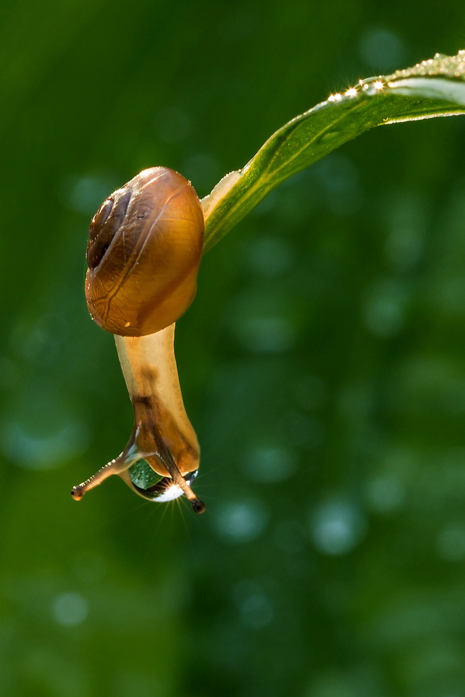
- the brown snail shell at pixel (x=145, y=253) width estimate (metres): 0.006
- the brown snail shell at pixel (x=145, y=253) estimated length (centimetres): 1.0
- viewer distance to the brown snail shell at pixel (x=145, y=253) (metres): 0.060
